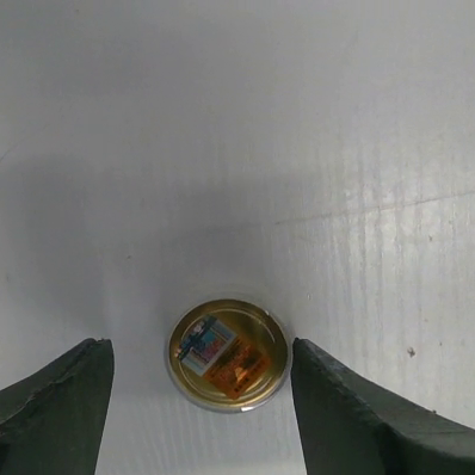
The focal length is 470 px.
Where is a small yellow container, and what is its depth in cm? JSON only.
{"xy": [228, 351], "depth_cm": 14.1}
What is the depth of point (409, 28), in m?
0.127
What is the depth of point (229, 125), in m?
0.137
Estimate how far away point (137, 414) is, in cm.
16.5
